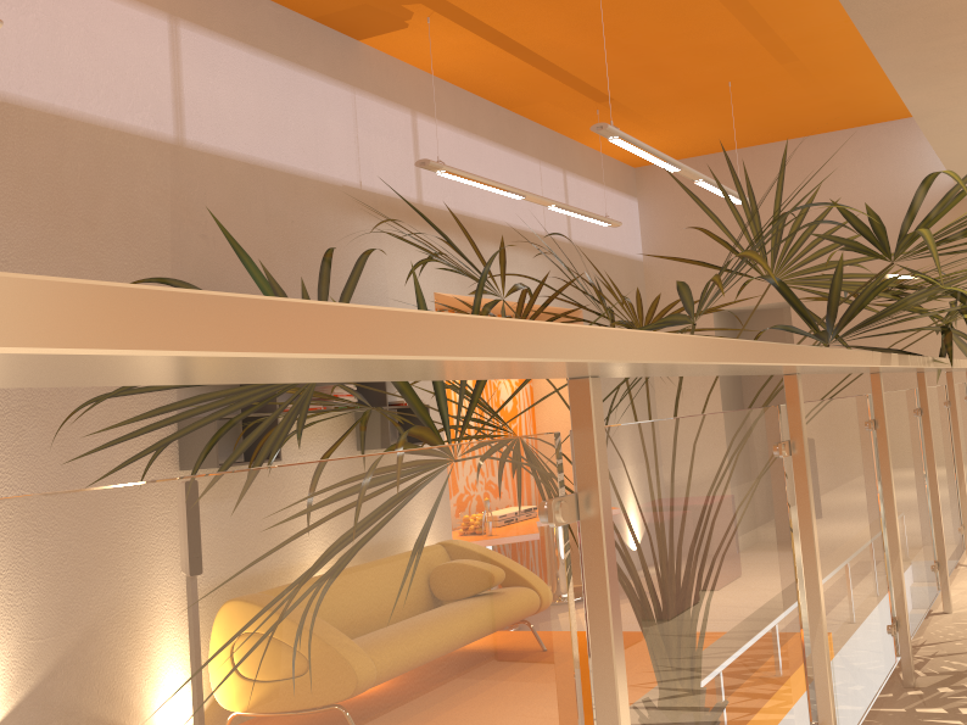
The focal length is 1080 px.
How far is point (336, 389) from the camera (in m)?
6.467
